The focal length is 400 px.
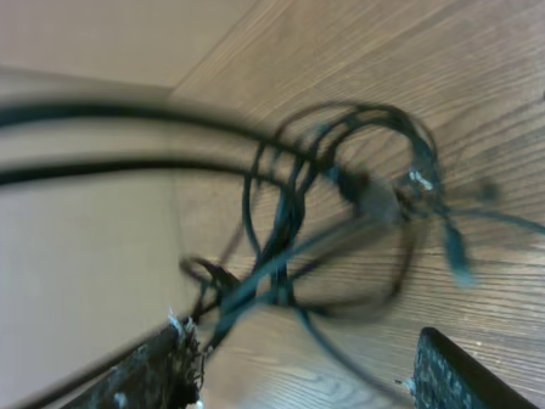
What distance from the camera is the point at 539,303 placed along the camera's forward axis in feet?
0.929

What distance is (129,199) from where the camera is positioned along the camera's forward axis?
2.978 ft

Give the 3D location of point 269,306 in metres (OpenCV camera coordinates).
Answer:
(-0.003, 0.159, 0.622)

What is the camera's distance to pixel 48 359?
2.616ft

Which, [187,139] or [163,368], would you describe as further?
[187,139]

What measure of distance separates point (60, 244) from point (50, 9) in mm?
450

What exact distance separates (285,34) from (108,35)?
314 mm

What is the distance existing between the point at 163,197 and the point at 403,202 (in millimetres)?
677

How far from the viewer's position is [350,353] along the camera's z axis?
0.471 metres

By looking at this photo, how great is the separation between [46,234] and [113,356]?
0.282 metres

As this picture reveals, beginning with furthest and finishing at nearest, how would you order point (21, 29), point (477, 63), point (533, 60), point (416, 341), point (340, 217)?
point (21, 29), point (340, 217), point (416, 341), point (477, 63), point (533, 60)

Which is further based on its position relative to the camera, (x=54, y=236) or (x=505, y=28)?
(x=54, y=236)

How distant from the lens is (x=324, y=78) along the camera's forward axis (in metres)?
0.476

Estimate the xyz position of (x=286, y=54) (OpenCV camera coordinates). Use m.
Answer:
(0.020, -0.205, 0.536)

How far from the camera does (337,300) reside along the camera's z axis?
0.484m

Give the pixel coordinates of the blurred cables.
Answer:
(343, 184)

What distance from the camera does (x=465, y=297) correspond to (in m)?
0.336

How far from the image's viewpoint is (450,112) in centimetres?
33.5
